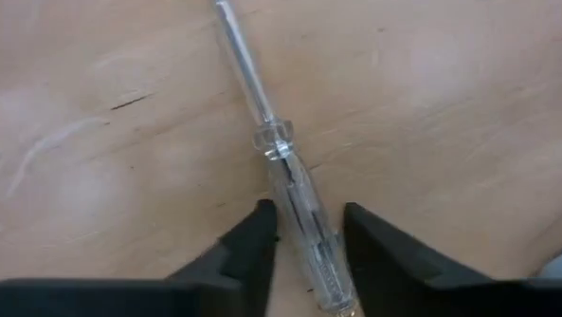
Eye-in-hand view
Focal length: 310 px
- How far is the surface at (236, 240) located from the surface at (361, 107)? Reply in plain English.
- I get 5.8 centimetres.
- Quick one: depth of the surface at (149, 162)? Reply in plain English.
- Close to 10.1 centimetres.
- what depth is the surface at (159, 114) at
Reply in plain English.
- The camera is 9.8 centimetres from the surface at (159, 114).
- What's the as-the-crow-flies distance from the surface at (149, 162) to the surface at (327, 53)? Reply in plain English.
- Straight line: 6.7 centimetres.
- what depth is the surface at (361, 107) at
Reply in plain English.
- That's 10.0 centimetres.
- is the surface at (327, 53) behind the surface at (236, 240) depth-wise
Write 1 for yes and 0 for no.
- 1
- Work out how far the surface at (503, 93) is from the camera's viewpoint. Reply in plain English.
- That's 10.0 centimetres.
